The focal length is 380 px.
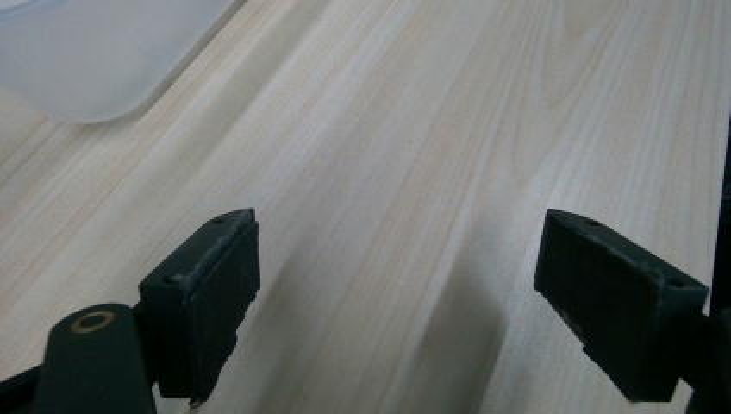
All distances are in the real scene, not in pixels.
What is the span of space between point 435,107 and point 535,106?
0.040m

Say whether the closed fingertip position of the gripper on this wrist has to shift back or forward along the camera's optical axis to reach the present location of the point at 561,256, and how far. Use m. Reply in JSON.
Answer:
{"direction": "back", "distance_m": 0.028}

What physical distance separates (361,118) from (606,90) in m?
0.102

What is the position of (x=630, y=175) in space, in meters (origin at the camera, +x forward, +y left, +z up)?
(0.138, -0.098, 0.012)

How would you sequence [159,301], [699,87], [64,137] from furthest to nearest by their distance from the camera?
[699,87]
[64,137]
[159,301]

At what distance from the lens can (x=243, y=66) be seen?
0.478 ft

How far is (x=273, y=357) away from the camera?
0.352ft

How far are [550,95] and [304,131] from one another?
0.099m

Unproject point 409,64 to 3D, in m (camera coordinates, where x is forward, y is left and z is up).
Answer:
(0.151, -0.018, 0.058)

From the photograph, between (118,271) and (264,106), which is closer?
(118,271)

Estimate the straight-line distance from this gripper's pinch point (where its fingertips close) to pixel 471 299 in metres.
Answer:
0.032

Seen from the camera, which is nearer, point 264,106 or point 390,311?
point 390,311

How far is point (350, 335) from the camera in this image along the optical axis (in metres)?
0.111

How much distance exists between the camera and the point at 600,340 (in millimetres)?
74

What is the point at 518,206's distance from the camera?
13.0cm

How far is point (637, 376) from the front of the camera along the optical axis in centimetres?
6.6

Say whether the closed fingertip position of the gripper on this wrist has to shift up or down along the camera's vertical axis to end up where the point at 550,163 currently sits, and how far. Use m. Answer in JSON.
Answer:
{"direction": "up", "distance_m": 0.024}

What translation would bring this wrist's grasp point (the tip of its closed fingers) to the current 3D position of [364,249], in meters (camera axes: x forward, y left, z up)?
(0.008, 0.010, -0.006)

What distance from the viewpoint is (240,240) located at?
8.2 cm

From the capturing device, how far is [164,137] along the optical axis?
0.132 meters

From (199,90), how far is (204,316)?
4.04 inches

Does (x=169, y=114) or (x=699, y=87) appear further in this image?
(x=699, y=87)

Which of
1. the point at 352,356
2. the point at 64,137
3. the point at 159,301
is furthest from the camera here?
the point at 64,137

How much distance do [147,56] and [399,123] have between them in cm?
9.9

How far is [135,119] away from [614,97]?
0.186 meters

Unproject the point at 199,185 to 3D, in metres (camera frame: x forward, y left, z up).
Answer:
(0.126, 0.056, 0.007)

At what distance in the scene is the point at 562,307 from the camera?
0.085 m
